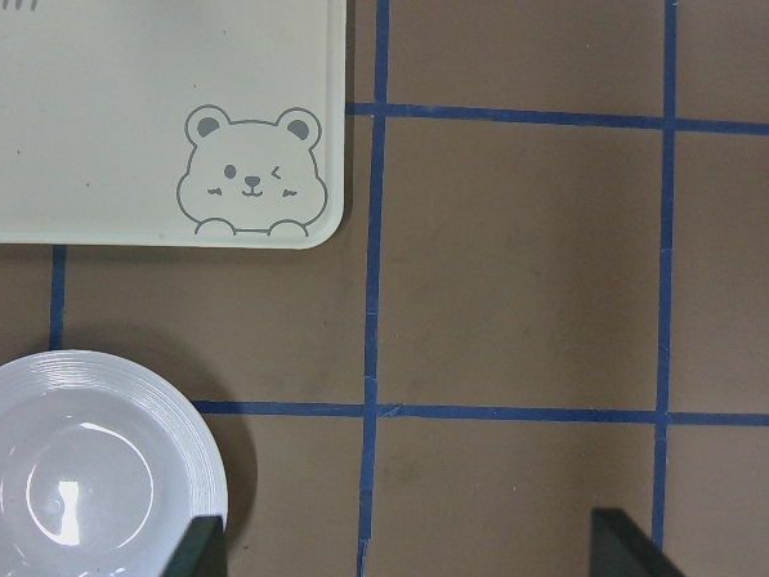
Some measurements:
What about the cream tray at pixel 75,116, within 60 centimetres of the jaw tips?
Yes.

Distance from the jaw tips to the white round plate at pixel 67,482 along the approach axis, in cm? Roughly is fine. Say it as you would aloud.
Twenty-nine centimetres.

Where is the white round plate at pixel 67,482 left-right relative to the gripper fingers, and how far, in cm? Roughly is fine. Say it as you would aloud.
Left by twenty-four centimetres.

